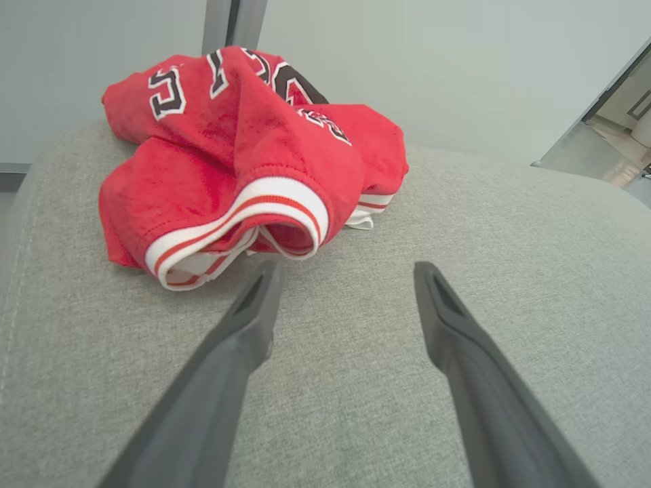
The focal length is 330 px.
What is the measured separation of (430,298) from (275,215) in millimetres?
69

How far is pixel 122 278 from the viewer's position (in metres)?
0.185

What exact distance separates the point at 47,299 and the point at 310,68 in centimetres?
55.0

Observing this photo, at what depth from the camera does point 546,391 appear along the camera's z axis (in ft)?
0.697

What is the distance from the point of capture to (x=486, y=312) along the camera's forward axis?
24.5 cm

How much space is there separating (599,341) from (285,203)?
29.7 cm

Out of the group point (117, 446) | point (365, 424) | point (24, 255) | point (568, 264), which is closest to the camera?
point (117, 446)

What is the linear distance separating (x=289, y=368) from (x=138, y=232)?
9.9cm

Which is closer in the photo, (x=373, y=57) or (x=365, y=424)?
(x=365, y=424)

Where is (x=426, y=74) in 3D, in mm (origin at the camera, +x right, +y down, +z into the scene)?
(209, -350, 674)

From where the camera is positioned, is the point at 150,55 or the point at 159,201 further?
the point at 150,55

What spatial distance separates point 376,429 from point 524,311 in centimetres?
17.0

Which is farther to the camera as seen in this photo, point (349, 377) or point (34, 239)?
point (34, 239)

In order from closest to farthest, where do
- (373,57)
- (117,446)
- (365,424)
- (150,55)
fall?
(117,446) < (365,424) < (150,55) < (373,57)

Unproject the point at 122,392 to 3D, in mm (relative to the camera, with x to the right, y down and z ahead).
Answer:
(-92, 67, 150)

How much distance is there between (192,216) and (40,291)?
10.2 centimetres

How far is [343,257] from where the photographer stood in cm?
23.5

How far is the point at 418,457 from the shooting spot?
0.163 m

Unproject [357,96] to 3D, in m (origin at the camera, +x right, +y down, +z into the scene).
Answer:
(0.064, -0.296, 0.663)

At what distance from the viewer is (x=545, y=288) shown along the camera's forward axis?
11.58 inches

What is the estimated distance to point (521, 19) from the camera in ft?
2.102

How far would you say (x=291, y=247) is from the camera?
0.154 metres

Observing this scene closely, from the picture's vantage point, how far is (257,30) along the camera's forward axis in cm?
52.0
